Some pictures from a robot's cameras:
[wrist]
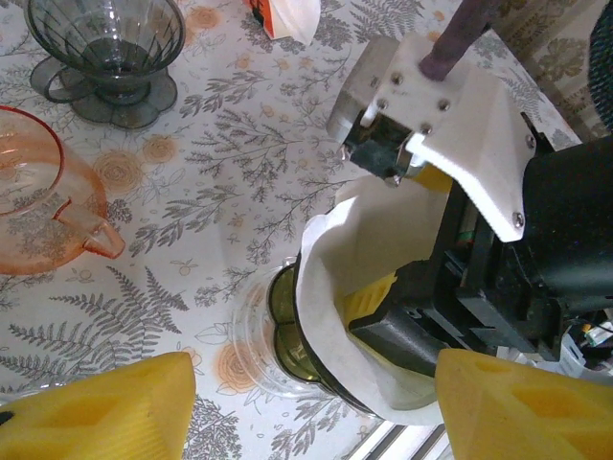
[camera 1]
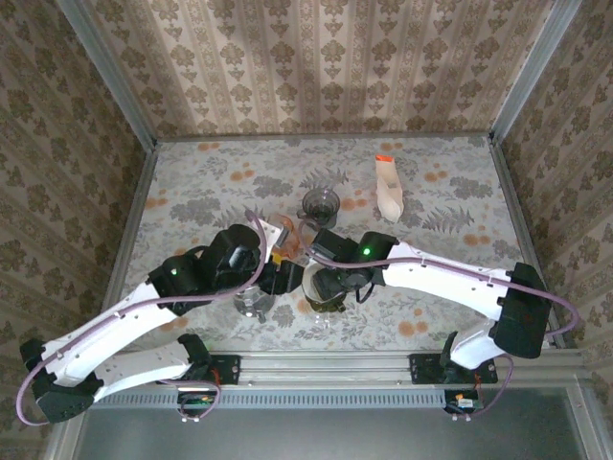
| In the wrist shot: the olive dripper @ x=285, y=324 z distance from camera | 8.6 in. |
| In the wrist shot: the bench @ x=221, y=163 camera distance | 14.0 in. |
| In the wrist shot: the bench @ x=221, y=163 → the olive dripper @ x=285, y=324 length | 7.7 in. |
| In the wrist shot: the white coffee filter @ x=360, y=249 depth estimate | 7.0 in. |
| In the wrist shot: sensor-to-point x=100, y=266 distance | 11.5 in. |
